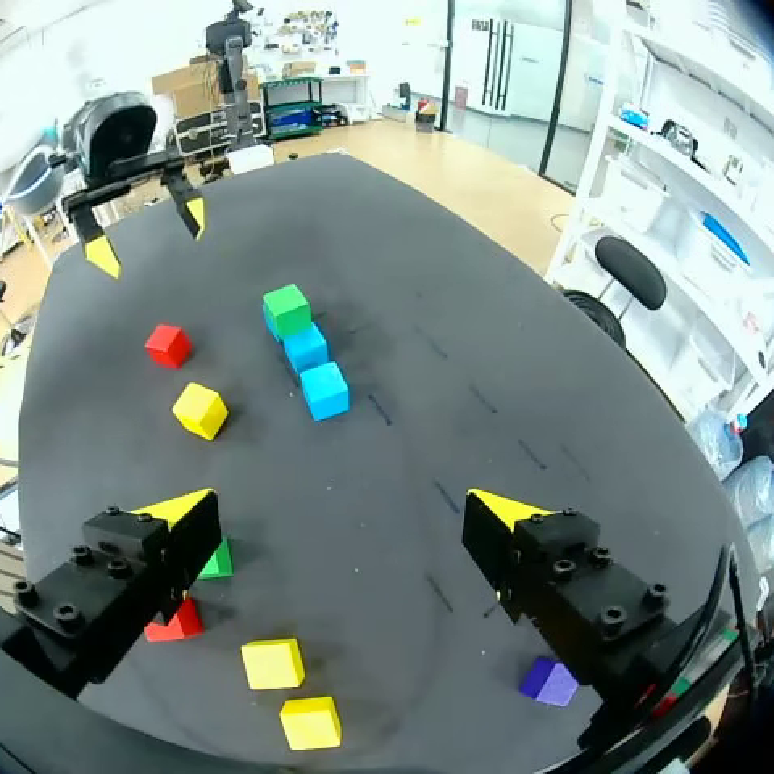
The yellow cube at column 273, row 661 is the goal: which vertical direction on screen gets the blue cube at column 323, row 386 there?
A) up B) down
B)
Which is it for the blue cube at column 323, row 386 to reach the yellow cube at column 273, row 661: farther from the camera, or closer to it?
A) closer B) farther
A)
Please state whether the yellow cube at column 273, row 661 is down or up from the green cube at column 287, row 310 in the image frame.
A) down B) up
A)
